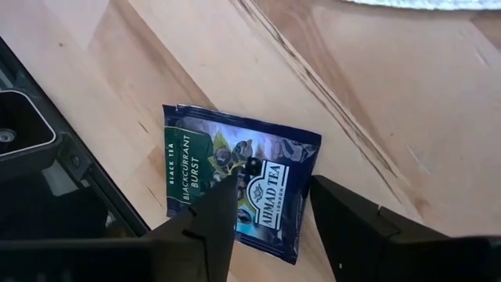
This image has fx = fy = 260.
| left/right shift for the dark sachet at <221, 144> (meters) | 0.025 to the left |
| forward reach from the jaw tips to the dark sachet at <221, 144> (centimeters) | 0.5 |
